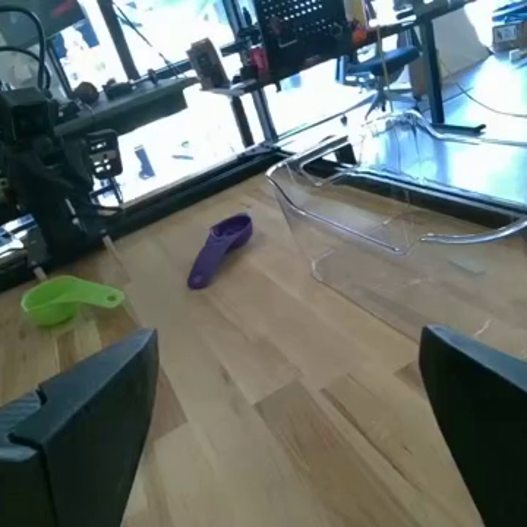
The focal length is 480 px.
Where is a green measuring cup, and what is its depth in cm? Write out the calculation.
Position in the image: (53, 300)
Edges: (24, 310), (107, 285)
Apparent size = √((107 - 24)² + (310 - 285)²) = 87 px
True size ≈ 9.8 cm
Depth = focal length × true size / apparent size = 480 × 9.8 / 87 = 54.1 cm
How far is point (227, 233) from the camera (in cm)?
58.3
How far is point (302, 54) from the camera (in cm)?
251.9
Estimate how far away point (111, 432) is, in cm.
7.8
